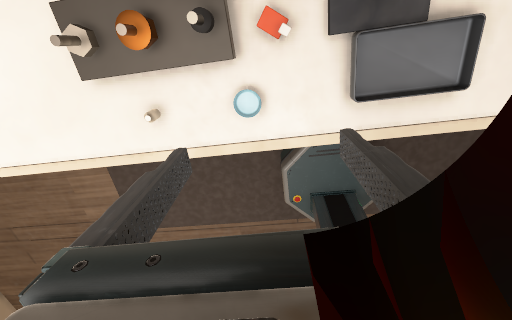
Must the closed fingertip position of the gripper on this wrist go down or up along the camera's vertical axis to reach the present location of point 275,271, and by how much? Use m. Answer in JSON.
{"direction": "down", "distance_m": 0.037}

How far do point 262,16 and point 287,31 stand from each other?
1.99 inches

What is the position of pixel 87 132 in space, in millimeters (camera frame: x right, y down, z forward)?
(-380, -62, 546)

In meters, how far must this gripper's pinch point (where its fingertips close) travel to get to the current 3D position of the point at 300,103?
0.31

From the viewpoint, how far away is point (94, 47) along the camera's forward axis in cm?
42.4

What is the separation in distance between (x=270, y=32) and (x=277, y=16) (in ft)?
0.09

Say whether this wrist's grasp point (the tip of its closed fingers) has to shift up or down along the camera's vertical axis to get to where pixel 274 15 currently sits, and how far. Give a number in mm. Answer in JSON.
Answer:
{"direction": "up", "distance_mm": 237}

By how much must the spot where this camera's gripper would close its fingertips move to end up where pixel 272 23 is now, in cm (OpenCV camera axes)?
(2.2, -22.7, 20.7)

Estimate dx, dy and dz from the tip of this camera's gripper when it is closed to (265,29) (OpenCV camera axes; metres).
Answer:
(0.011, -0.219, 0.212)

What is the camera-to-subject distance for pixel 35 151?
1.890ft

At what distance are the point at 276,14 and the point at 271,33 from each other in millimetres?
29

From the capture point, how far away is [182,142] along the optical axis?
0.54 meters

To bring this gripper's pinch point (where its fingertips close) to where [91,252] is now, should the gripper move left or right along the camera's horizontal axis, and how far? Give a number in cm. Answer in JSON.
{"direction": "left", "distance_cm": 6.1}

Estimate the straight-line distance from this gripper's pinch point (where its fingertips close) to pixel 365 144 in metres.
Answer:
0.08

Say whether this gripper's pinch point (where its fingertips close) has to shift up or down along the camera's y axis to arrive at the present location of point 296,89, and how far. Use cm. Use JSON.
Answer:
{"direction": "up", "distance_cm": 13.2}

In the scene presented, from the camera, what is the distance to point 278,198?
5.689 feet

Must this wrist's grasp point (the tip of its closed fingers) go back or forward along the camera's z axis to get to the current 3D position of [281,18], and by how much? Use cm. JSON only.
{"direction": "forward", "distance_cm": 20.3}

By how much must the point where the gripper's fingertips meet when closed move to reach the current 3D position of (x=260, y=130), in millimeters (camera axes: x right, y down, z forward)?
(4, -56, 311)

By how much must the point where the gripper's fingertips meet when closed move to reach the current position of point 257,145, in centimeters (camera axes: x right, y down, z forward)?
(-0.3, -2.4, 32.2)

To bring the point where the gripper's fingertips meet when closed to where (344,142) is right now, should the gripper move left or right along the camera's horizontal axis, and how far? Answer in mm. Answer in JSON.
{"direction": "right", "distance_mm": 63}
